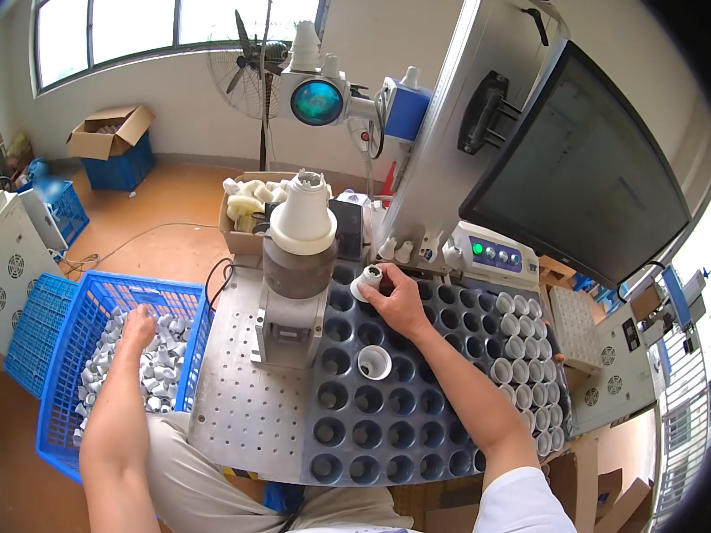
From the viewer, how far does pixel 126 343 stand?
294 millimetres

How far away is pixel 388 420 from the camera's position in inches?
13.40

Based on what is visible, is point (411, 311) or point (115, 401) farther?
point (411, 311)

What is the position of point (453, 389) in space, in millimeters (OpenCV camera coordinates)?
(152, 184, 366)

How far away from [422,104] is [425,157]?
0.329 ft

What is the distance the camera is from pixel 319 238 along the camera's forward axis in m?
0.24

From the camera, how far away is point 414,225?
0.54 m

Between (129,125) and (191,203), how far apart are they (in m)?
0.82

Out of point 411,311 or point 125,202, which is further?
point 125,202

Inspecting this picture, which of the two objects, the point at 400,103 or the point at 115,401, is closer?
the point at 115,401

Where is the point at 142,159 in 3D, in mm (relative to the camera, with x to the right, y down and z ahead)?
(-1688, -902, 1580)

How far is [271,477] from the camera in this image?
1.056 ft

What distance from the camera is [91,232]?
4.060 ft

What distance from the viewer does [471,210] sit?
1.206 feet

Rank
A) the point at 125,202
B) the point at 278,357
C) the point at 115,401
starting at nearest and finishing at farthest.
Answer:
the point at 115,401 < the point at 278,357 < the point at 125,202

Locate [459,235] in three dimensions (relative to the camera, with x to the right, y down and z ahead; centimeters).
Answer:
(26.0, -7.7, 64.2)

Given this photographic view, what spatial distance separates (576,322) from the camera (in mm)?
1225

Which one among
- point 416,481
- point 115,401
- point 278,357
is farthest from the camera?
point 278,357

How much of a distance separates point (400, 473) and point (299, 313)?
0.930 ft

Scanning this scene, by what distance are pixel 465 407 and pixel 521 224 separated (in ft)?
0.94

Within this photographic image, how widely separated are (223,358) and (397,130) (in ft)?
1.69

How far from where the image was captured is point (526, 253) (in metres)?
0.71

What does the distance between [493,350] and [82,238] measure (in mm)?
2313
